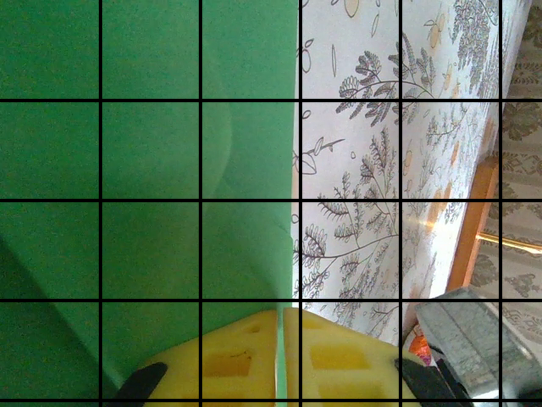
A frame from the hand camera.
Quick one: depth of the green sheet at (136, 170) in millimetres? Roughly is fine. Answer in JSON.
{"value_mm": 57}
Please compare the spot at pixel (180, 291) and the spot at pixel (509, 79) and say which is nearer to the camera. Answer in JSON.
{"value": "spot at pixel (180, 291)"}
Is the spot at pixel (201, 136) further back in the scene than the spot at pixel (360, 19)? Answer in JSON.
{"value": false}
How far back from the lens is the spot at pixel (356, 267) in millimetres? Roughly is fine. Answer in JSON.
{"value_mm": 150}
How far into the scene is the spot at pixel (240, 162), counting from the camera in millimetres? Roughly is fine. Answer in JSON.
{"value_mm": 75}
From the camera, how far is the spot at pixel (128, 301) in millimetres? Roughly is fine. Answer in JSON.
{"value_mm": 62}
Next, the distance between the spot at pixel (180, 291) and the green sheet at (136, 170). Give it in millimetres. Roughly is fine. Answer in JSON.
{"value_mm": 28}
